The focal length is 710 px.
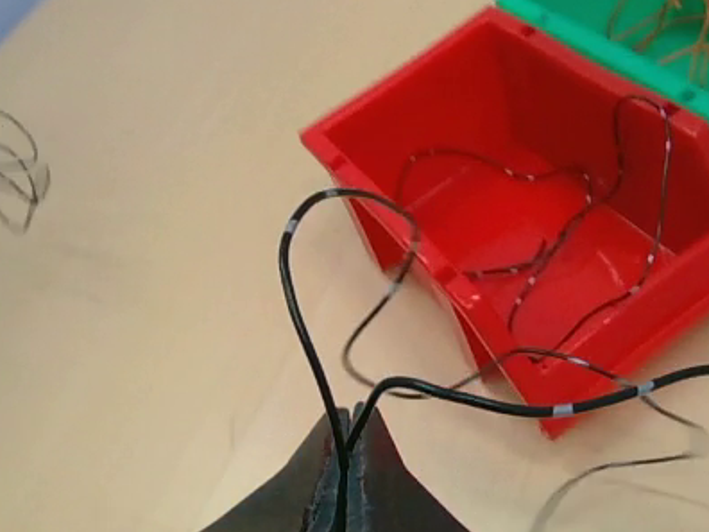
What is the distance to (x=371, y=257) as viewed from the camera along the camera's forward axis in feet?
1.303

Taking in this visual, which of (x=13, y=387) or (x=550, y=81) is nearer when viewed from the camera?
(x=550, y=81)

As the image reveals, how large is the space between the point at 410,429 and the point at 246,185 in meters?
0.222

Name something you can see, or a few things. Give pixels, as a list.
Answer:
- red bin (396,70)

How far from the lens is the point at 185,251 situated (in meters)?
0.457

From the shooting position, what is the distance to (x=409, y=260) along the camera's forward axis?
0.983 feet

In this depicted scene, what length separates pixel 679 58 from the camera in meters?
0.397

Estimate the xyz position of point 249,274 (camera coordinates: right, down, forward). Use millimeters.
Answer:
(-62, 6, 423)

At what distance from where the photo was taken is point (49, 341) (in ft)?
1.469

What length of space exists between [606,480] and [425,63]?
218mm

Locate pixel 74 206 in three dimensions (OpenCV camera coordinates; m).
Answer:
(-0.205, -0.042, 0.530)

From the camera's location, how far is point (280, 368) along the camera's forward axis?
37.2 cm

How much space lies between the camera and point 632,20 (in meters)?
0.409

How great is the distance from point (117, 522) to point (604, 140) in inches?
11.70

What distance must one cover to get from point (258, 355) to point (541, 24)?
221mm

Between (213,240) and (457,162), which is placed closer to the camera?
(457,162)

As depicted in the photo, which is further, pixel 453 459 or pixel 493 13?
pixel 493 13

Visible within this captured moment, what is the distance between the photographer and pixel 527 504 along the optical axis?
283mm
